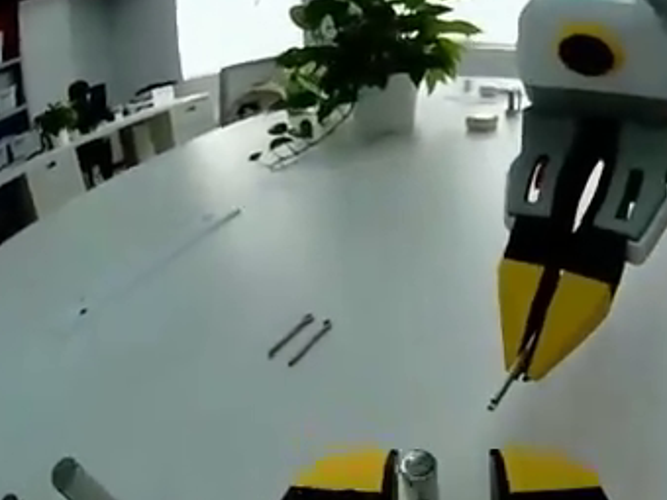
In this image, the depth of the spot at pixel x=514, y=489 is roughly 7.8 cm.
In this image, the depth of the thin cotter pin @ x=513, y=375 is roughly 15.0 cm.
In this image, the depth of the potted plant @ x=371, y=46 is roughly 72.9 cm.
In this image, the depth of the spot at pixel x=118, y=320 is roughly 37.5 cm.
In this image, the depth of the spot at pixel x=567, y=320 is roughly 13.9 cm.
In this image, the depth of the spot at pixel x=371, y=42 is roughly 72.8 cm.
The spot at pixel x=175, y=51 lies at roughly 390.0 cm from the camera.
